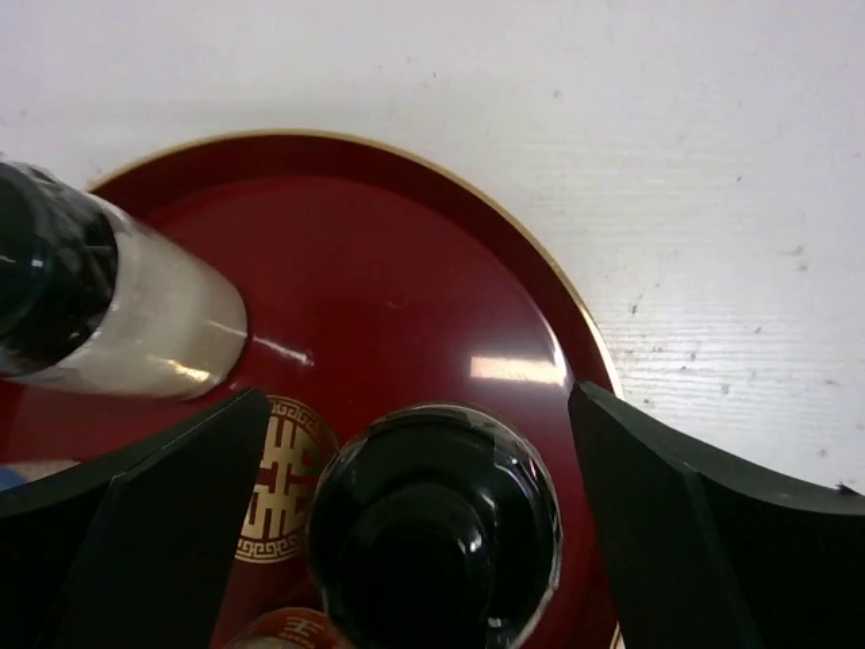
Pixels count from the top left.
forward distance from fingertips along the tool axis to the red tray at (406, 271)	9.4 cm
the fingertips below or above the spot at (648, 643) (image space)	above
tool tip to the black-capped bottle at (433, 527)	6.6 cm
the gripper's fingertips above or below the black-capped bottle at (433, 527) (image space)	above
